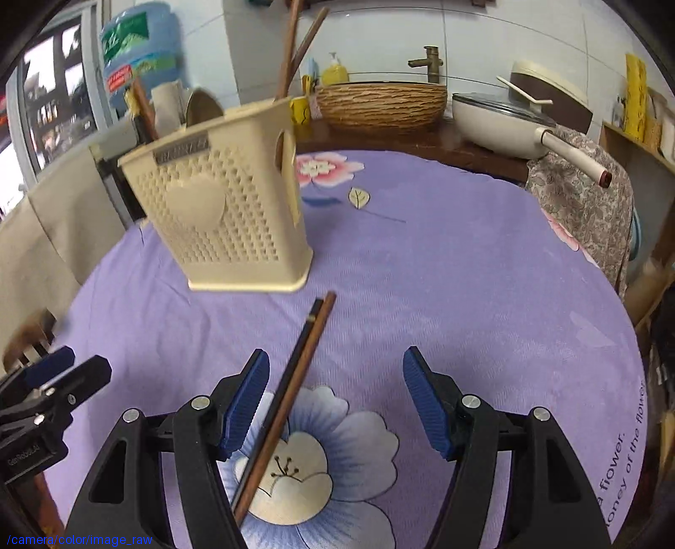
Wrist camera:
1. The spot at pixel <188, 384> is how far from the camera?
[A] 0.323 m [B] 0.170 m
[B]
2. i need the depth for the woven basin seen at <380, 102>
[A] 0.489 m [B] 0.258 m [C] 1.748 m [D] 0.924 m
[A]
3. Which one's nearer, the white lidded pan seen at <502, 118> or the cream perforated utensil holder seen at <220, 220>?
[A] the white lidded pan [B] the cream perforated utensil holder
[B]
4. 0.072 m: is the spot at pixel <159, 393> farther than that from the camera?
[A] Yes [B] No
[A]
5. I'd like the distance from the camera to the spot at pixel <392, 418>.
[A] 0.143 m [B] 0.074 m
[A]
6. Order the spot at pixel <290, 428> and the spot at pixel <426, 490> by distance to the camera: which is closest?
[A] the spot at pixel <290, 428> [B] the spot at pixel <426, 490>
[B]
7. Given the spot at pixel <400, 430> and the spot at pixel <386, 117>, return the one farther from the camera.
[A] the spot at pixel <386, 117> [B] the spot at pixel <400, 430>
[A]
